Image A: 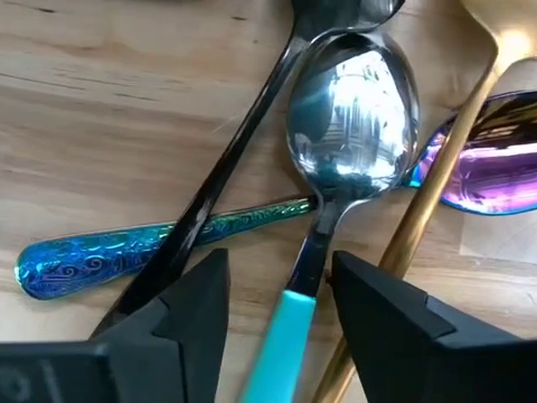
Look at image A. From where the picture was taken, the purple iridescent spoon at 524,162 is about 11.4 cm away.
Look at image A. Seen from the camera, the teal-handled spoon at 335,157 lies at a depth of 10.0 cm.
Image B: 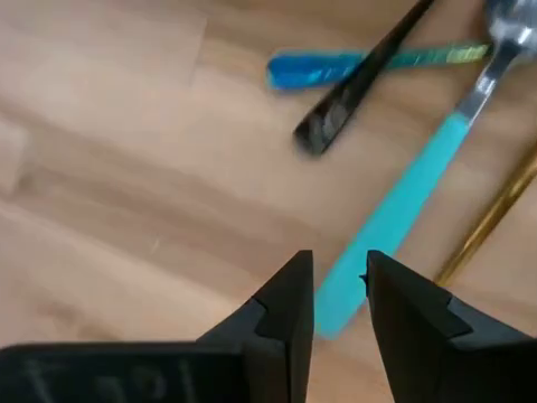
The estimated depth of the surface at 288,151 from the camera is 17.1 cm.
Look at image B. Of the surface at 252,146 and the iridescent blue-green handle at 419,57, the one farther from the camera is the surface at 252,146.
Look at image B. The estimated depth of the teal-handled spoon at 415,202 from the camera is 14.6 cm.
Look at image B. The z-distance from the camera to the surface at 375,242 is 15.2 cm.
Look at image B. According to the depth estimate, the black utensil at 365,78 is 15.1 cm from the camera.
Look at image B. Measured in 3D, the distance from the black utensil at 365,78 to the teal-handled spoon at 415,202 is 5.7 cm.
